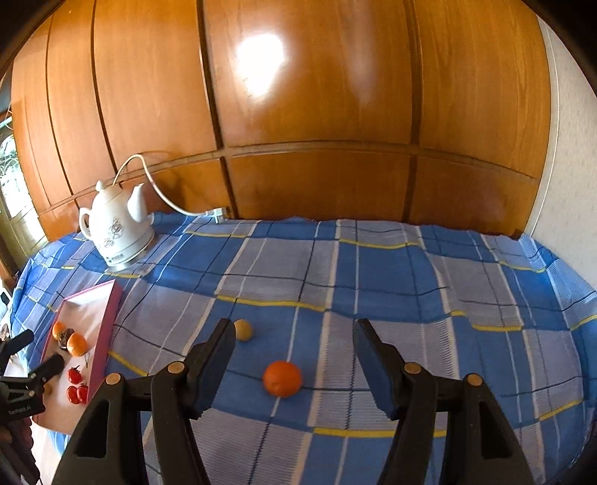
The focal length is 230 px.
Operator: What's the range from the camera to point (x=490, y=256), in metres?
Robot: Looks like 0.334 m.
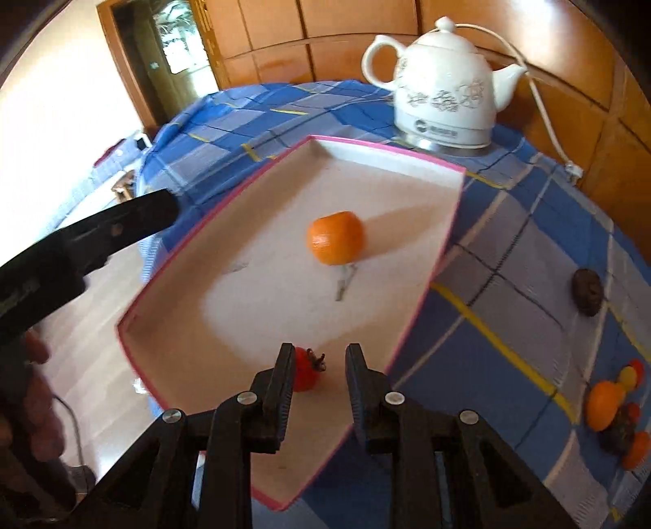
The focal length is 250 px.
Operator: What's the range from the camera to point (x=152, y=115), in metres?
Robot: Looks like 1.548 m.
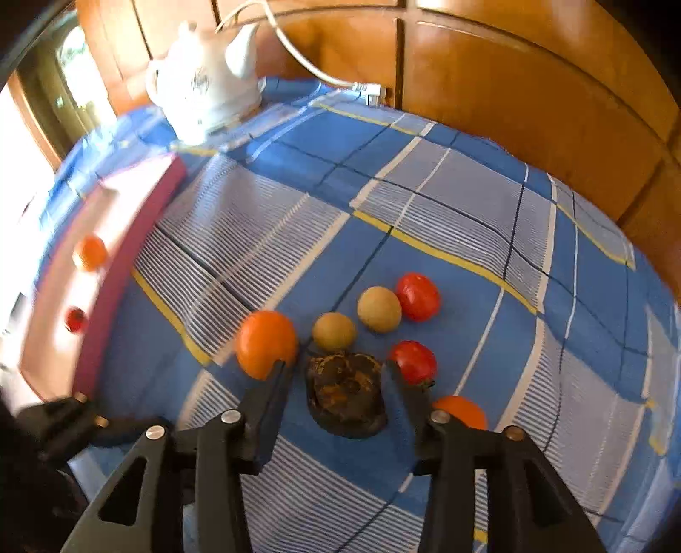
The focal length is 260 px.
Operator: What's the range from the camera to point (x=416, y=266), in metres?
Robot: Looks like 0.176 m.
